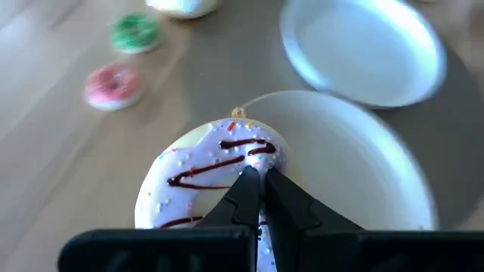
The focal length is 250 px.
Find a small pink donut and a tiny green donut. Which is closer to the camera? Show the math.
Small pink donut: at (113, 91), depth: about 22.9 cm
Tiny green donut: at (134, 34), depth: about 25.7 cm
Compare the depths: 22.9 < 25.7
Closer to the camera: small pink donut
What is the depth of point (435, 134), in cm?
28.2
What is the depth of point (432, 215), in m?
0.232
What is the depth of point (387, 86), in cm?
28.8
